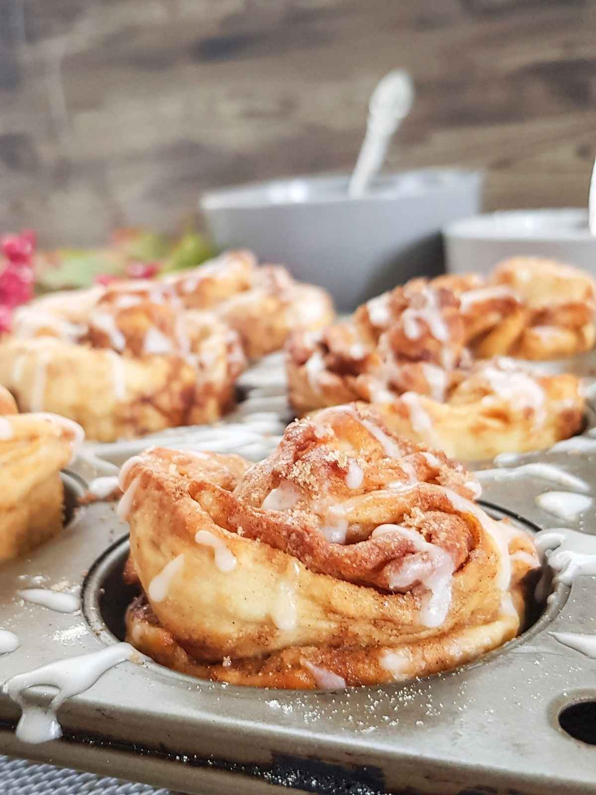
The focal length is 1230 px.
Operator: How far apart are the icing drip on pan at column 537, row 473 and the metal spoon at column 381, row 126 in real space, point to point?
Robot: 24.8 centimeters
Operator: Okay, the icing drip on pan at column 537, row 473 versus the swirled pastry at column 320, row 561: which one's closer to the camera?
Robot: the swirled pastry
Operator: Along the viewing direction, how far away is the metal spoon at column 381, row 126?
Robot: 50.2 centimeters
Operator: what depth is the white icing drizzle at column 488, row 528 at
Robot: 24.4 centimeters
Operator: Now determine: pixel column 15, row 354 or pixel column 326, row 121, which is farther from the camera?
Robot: pixel column 326, row 121
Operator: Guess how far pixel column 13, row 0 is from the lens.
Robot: 57.9 centimeters
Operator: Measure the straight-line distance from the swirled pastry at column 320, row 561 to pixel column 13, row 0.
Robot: 43.1 centimeters
